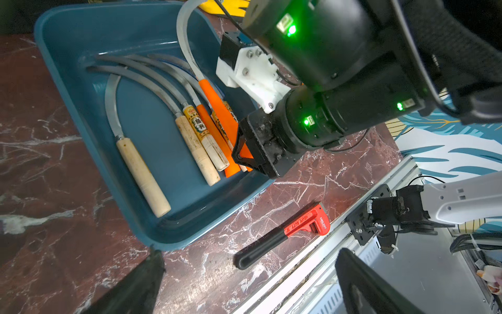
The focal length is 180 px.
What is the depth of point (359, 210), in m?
0.45
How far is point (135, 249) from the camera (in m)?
0.26
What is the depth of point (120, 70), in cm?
30.5
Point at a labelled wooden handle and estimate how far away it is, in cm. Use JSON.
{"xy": [154, 195], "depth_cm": 26.4}
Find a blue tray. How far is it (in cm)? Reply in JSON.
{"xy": [77, 32], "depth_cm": 26.3}
